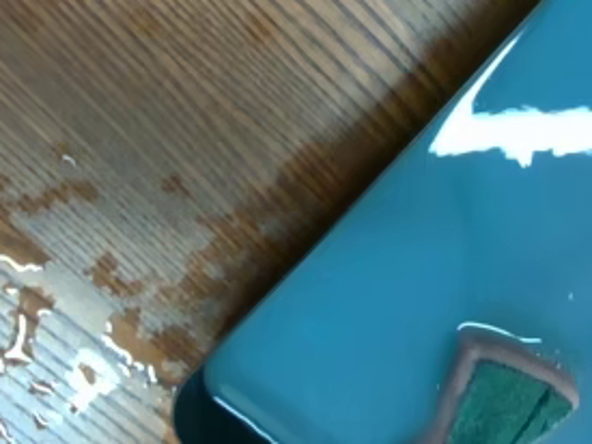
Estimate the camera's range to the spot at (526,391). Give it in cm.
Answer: 27.4 cm.
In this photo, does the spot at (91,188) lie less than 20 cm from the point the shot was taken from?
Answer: No.
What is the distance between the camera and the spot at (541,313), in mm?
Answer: 285 mm.
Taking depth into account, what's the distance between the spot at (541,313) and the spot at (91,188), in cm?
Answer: 18.8 cm.
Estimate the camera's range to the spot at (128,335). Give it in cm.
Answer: 29.0 cm.
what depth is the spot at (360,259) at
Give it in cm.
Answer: 27.8 cm.
